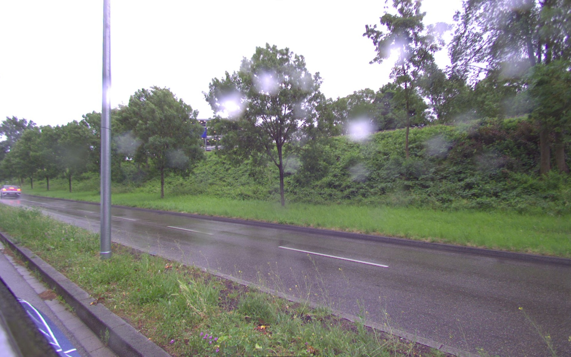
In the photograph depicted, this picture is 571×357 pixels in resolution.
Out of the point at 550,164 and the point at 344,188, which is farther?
the point at 344,188

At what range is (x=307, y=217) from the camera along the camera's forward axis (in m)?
12.1

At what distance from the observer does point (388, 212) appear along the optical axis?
1349cm

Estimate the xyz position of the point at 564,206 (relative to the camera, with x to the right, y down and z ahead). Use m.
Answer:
(10.84, 1.07, 11.37)

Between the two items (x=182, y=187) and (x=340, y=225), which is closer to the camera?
(x=340, y=225)

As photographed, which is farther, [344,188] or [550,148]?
[344,188]

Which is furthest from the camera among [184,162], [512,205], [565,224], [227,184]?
[227,184]

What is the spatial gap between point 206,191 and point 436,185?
64.4 ft

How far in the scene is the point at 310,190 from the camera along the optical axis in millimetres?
21576

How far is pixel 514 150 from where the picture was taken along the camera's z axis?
16644 mm

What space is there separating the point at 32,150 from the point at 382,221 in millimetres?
53305

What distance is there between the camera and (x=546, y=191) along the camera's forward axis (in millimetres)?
13355

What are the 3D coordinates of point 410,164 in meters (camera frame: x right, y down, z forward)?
(7.93, -0.80, 18.17)

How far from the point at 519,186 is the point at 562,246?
8115 millimetres

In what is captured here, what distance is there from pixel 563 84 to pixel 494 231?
14.4ft

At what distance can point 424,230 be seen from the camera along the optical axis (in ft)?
29.6

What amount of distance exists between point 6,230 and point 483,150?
22.0m

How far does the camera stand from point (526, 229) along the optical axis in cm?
928

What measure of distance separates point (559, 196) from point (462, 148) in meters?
6.28

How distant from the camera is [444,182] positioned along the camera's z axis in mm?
17220

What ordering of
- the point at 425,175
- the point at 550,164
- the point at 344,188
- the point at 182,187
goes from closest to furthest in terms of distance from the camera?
the point at 550,164 < the point at 425,175 < the point at 344,188 < the point at 182,187

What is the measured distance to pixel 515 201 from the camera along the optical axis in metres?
12.7

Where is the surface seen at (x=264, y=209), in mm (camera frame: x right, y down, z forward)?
(-938, 1770, 16832)
